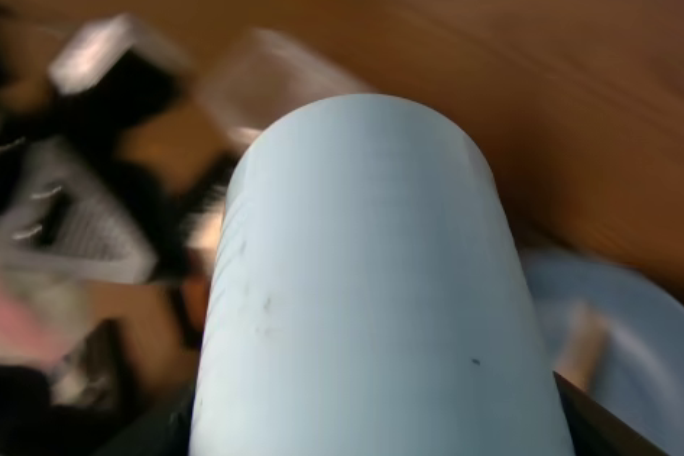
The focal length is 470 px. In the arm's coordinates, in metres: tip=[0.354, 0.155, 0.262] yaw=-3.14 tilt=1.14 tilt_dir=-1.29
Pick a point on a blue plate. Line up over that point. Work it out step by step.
Blue plate: at (668, 382)
Going straight down, the gripper lands at: (359, 414)
Gap right in the picture ≈ 0.066 m
Gap up in the picture ≈ 0.074 m
Picture right, in the arm's axes = (cos(yaw), sin(yaw)) = (cos(-3.14), sin(-3.14)) = (-1.000, -0.002)
Picture up, in the arm's axes = (-sin(yaw), cos(yaw)) = (0.002, -1.000)
Move = gap right × picture right + gap up × picture up = 0.066 × (-1.000, -0.002) + 0.074 × (0.002, -1.000) = (-0.066, -0.074) m
Target = tip + move = (0.354, 0.155) + (-0.066, -0.074) = (0.288, 0.081) m
Distance to move = √((-0.066)² + (-0.074)²) = 0.099 m
Lined up before moving (within 0.02 m)? 0.099 ≥ 0.02, so no
